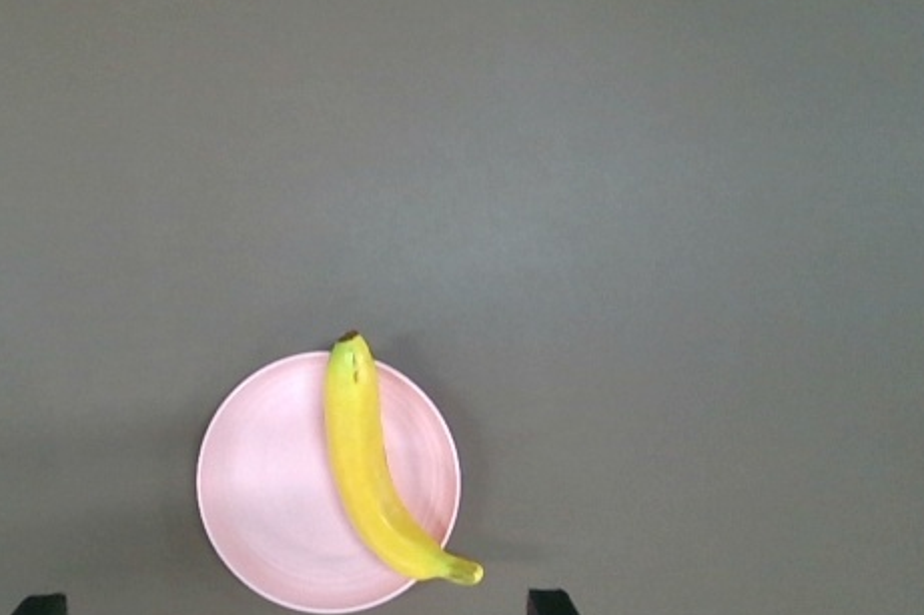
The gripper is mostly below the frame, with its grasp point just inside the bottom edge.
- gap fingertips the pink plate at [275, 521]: 440 millimeters
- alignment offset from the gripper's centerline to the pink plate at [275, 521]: left: 42 millimeters and down: 140 millimeters
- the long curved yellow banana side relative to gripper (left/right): right
